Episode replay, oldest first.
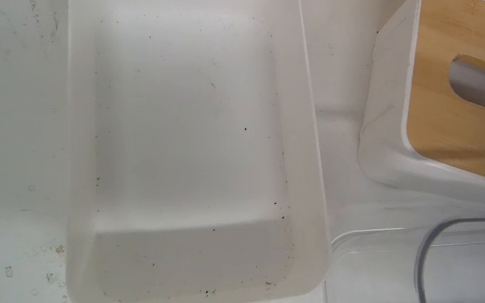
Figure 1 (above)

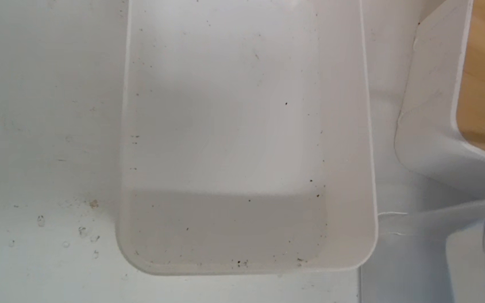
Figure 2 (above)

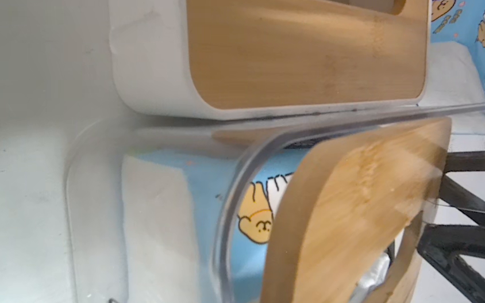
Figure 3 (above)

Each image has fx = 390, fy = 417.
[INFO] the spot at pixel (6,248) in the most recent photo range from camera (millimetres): 148
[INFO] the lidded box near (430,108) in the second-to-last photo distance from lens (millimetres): 239
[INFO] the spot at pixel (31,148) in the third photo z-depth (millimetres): 151
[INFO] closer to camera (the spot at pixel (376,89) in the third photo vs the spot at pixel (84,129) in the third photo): spot at pixel (84,129) in the third photo
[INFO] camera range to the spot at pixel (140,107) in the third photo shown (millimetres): 168
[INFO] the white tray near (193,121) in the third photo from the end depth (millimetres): 257
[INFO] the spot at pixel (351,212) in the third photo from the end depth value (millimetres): 261
